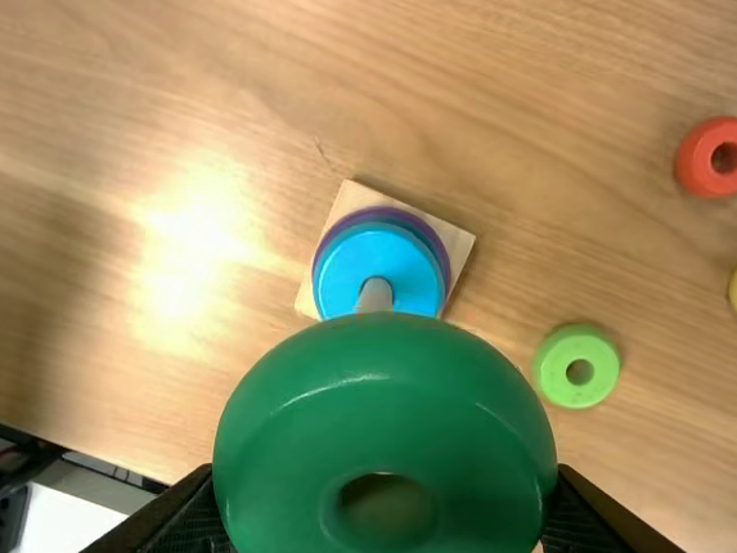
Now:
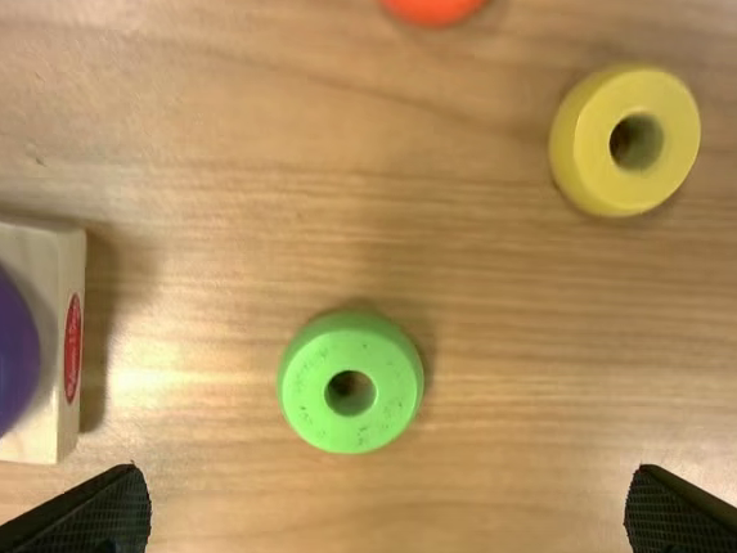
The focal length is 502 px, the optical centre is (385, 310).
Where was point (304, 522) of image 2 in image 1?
hidden
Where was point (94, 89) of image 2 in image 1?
[508, 167]
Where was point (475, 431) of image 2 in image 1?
[624, 420]
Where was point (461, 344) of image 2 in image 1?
[638, 366]
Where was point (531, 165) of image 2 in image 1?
[717, 281]
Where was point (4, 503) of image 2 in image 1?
hidden
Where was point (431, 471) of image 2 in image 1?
[589, 436]
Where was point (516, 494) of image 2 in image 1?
[631, 468]
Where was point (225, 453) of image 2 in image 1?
hidden
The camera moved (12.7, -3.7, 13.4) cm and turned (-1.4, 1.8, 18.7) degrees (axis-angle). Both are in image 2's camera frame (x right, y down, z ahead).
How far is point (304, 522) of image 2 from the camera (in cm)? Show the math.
Same point in image 1: hidden, so can't triangulate
Depth by eye ≈ 21.1 cm
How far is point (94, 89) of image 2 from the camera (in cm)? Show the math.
Same point in image 1: (508, 167)
Lens distortion: small
Corrected for the turn = (508, 167) rotated by (1.4, -1.8, -18.7) degrees = (438, 125)
Shift in x = 438 - 94 = 344 px
Pixels from centre = 438 - 385 = 53 px
Depth = (focal length × move right - pixels from centre × move ahead) / shift = (502 × 12.7 - 53 × 13.4) / 344 = (6375.4 - 710.2) / 344 = 5665.2 / 344 = 16.5 cm
